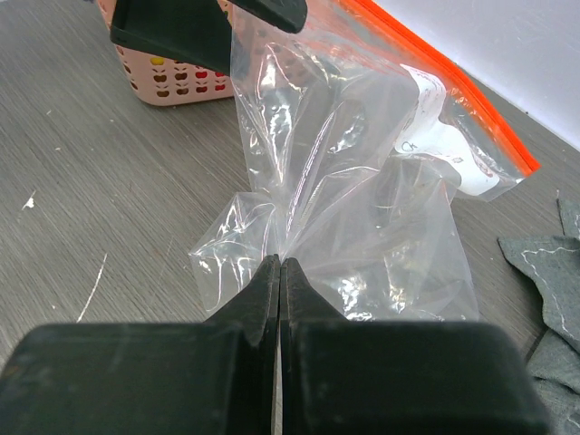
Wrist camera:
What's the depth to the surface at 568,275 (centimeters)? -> Roughly 39.0 centimeters
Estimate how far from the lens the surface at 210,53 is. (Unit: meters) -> Roughly 0.205 meters
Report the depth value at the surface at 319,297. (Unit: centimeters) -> Roughly 9.8 centimeters
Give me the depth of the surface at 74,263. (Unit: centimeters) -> Roughly 32.3 centimeters
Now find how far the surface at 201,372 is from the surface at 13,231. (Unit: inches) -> Roughly 15.2 inches
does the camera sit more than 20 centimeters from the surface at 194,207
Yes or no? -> Yes
